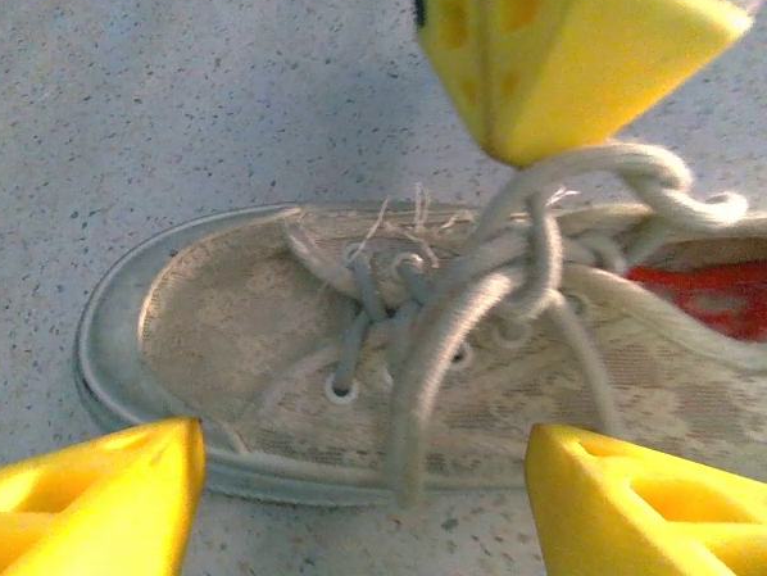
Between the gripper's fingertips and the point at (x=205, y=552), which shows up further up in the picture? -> the gripper's fingertips
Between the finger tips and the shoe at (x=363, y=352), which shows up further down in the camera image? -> the finger tips
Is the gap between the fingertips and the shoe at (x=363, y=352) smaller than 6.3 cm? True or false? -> true
